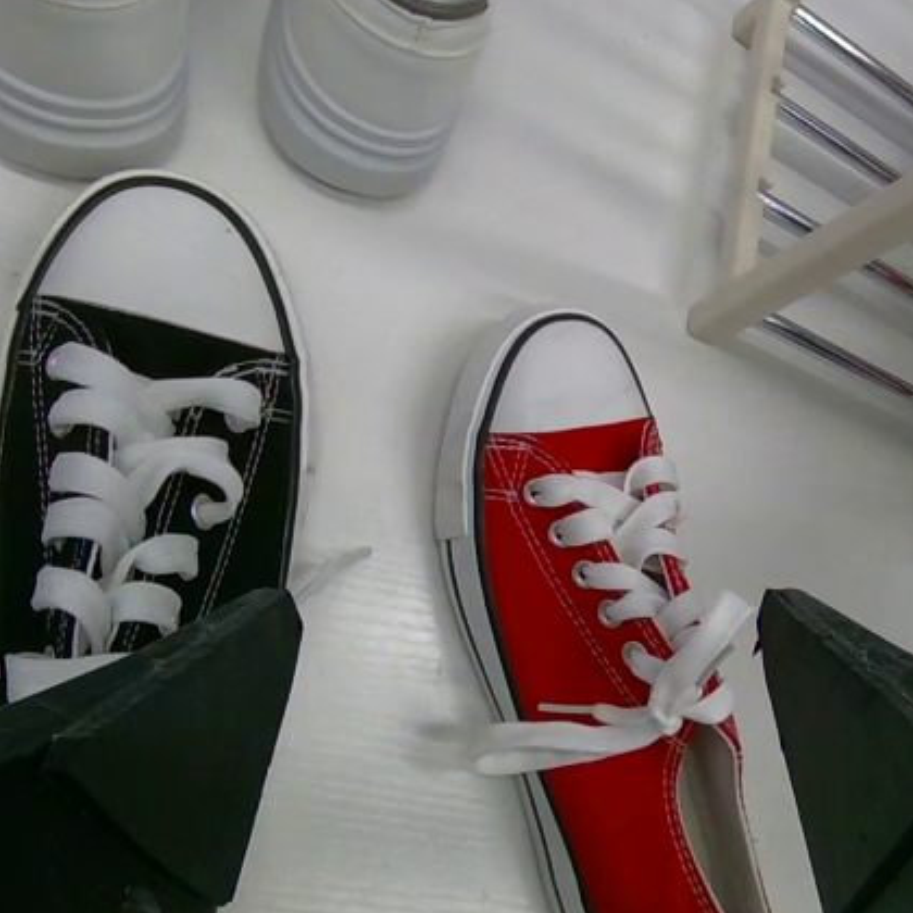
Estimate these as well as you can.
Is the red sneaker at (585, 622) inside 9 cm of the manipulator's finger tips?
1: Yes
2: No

2

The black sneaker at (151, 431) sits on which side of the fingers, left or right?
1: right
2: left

2

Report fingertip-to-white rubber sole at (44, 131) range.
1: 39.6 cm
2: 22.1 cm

2

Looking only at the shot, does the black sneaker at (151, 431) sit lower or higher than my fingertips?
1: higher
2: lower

1

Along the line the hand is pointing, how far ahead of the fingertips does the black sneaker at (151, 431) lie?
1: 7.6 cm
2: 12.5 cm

1

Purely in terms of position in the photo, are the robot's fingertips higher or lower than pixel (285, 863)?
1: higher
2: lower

1

